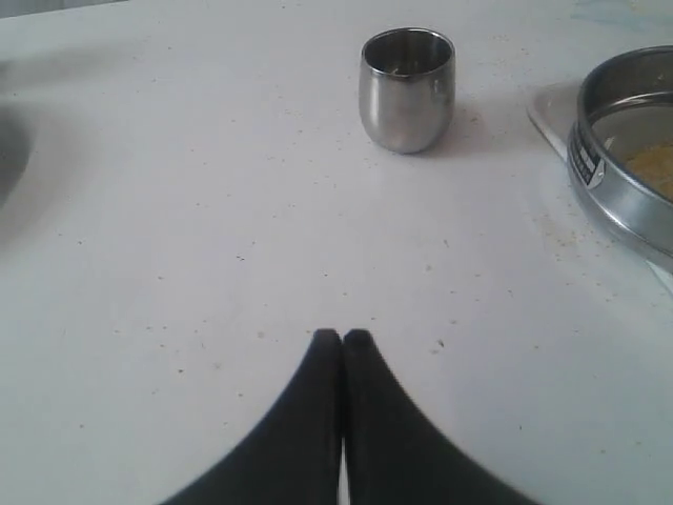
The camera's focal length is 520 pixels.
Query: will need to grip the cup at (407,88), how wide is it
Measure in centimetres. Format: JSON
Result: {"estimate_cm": 7.4}
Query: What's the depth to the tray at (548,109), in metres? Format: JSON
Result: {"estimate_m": 0.434}
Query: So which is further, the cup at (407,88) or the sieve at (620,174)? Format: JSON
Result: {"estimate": "cup"}
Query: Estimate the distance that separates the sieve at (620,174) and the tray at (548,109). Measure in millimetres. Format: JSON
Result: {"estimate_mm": 145}
